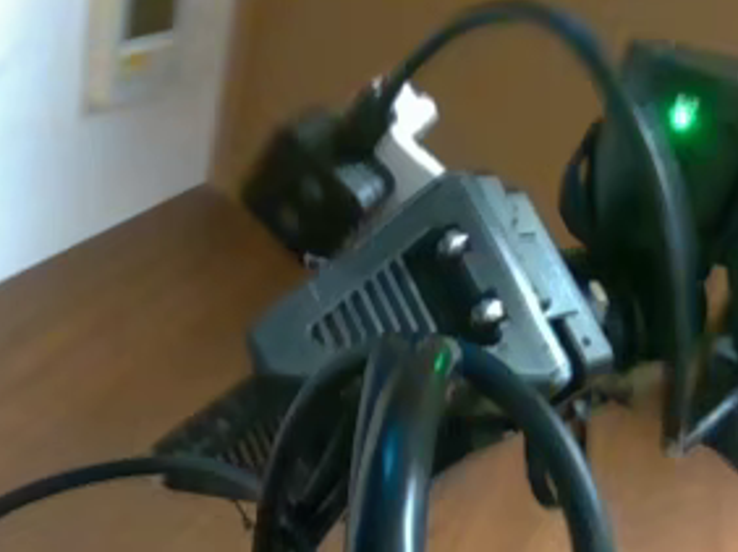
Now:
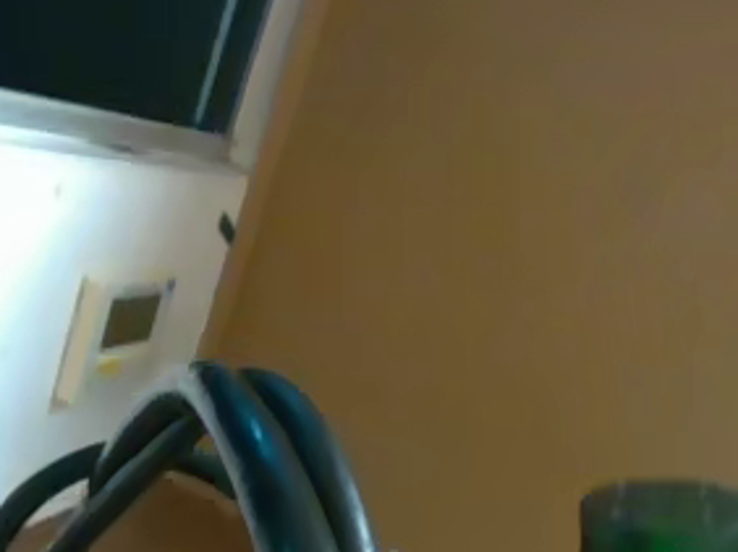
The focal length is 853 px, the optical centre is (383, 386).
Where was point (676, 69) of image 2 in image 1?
out of view
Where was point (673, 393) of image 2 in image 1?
out of view
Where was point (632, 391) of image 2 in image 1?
[708, 36]
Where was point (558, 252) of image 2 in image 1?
out of view
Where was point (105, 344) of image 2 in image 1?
[128, 33]
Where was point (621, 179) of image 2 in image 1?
out of view
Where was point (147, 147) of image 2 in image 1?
out of view
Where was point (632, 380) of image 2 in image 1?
[708, 24]
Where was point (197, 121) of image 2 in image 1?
out of view
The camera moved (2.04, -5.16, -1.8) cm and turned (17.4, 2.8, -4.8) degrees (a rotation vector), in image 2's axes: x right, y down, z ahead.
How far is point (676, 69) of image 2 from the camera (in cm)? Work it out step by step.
In image 1: out of view, so can't triangulate
Depth by eye ~ 76.8 cm
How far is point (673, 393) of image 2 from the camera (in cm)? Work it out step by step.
In image 1: out of view, so can't triangulate
Depth by eye ~ 81.4 cm
